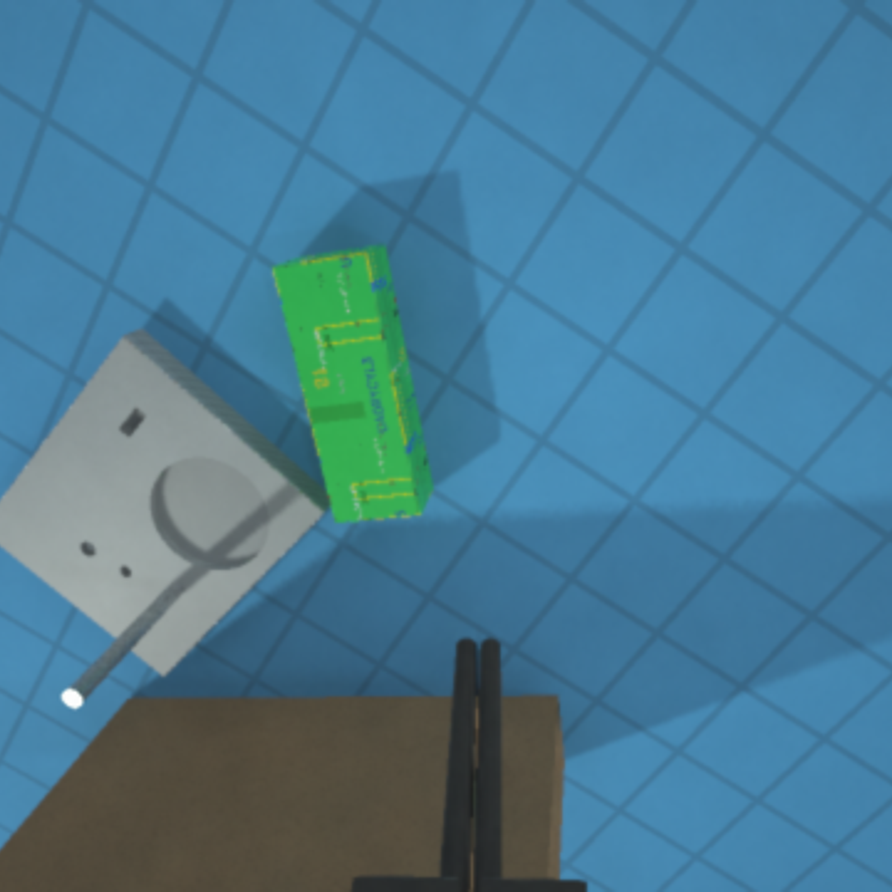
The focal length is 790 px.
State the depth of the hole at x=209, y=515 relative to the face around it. 0.4 cm
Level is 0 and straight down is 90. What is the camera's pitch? 67 degrees
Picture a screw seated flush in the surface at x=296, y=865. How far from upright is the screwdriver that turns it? 90 degrees
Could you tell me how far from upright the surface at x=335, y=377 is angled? 90 degrees
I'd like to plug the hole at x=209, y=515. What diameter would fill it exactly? 4.7 cm
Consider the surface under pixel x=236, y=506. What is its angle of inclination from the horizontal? 0 degrees
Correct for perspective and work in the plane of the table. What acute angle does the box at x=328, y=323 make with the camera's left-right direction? 80 degrees
